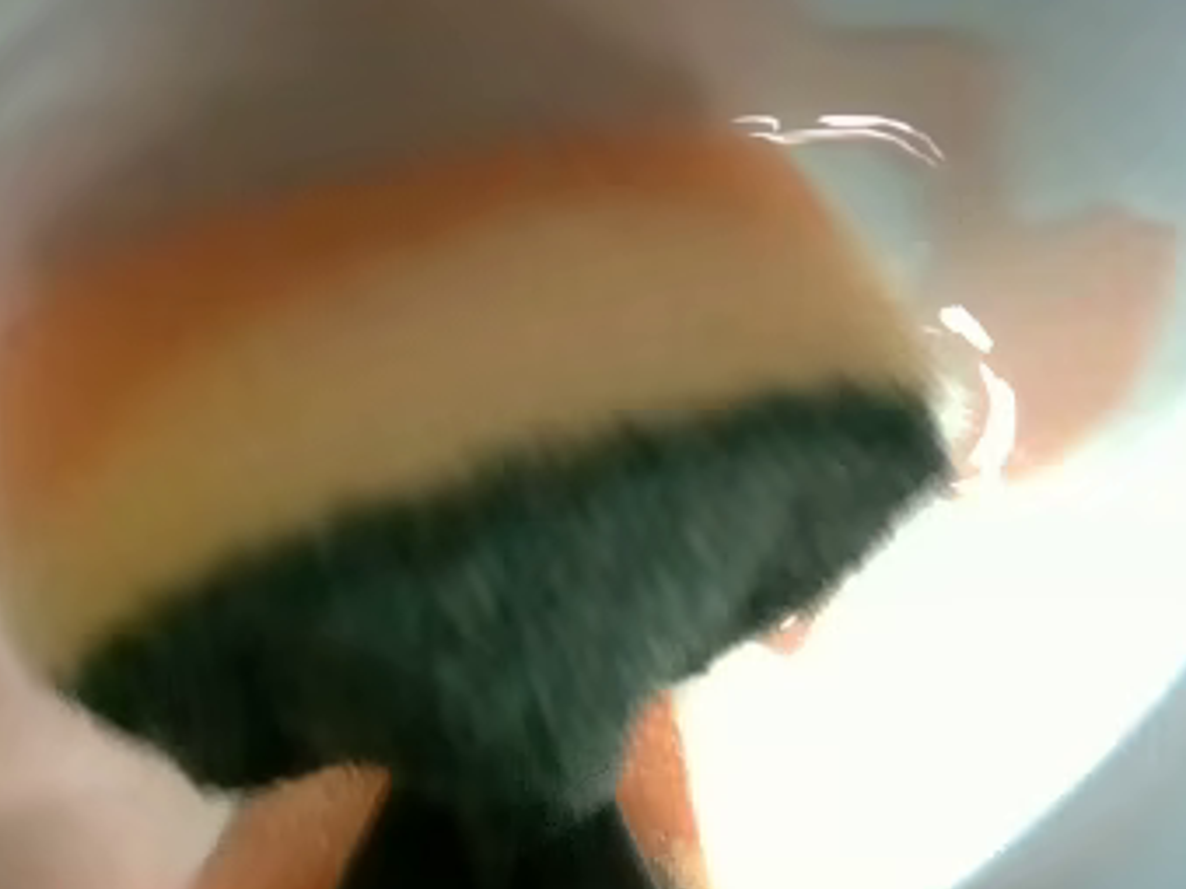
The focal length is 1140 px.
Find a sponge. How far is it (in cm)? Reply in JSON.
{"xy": [453, 435], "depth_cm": 7.8}
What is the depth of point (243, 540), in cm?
7.7
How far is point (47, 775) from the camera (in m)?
0.10
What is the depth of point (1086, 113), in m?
0.10
